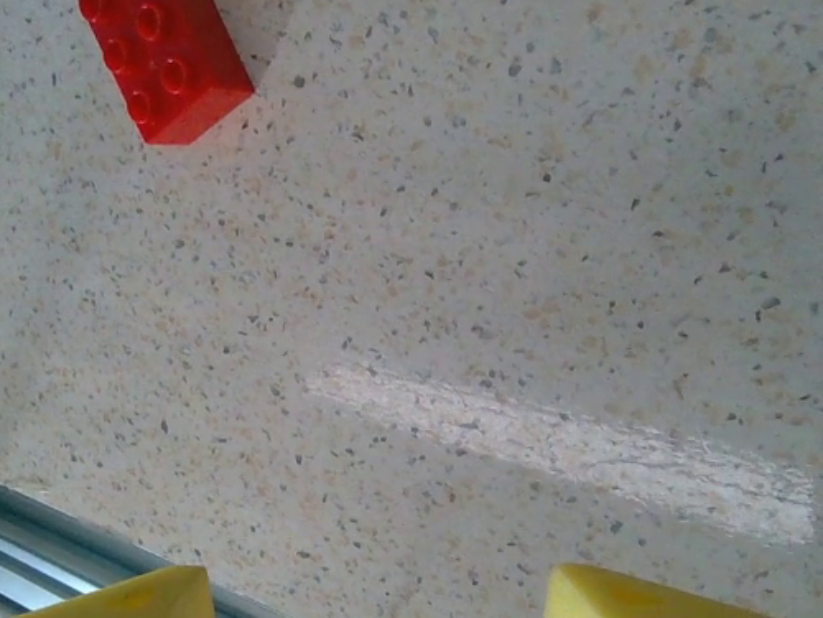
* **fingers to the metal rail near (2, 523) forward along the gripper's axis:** 197 millimeters
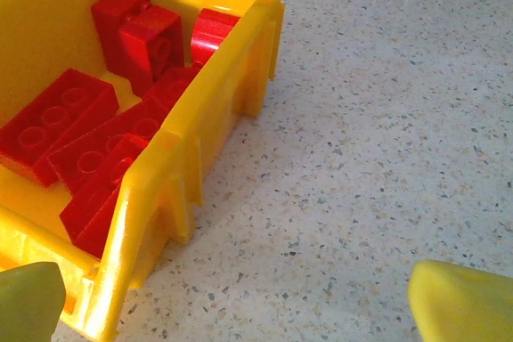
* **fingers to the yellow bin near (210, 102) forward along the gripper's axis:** 51 millimeters
